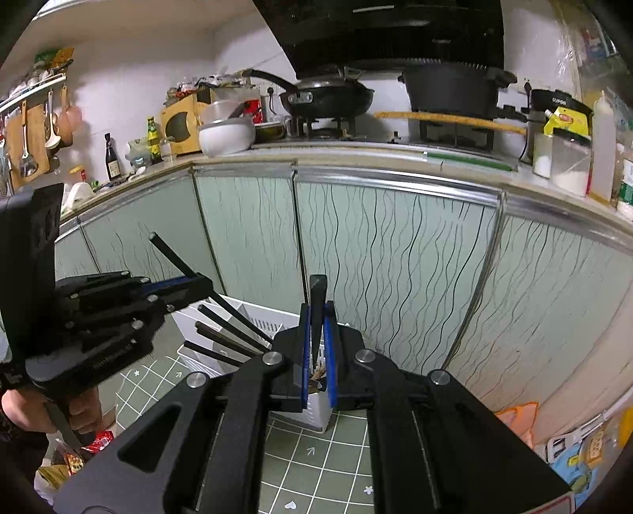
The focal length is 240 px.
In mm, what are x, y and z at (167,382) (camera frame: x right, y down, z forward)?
(-289, 256, 368)

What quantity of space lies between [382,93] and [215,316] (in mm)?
1009

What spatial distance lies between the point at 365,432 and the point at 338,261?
1.302ft

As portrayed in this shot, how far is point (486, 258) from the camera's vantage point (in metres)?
0.377

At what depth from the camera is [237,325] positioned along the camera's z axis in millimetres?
301

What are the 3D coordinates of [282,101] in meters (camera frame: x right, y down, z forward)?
(-0.106, -0.507, 0.693)

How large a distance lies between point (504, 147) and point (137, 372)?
1271 millimetres

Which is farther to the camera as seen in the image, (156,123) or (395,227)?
(156,123)

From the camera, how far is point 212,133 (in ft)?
2.030

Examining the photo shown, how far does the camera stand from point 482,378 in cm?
47.8

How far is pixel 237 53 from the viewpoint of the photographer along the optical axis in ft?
3.362

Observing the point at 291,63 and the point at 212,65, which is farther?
the point at 212,65

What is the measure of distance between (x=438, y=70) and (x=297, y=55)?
26.39 inches

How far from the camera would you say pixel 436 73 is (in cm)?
42.9

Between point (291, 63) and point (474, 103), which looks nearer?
point (474, 103)

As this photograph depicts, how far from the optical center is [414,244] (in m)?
0.464

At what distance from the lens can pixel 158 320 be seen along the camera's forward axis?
0.420 feet

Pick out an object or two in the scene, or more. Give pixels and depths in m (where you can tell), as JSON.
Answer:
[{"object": "black pan", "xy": [328, 97], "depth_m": 0.604}, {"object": "black appliance", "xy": [560, 98]}]
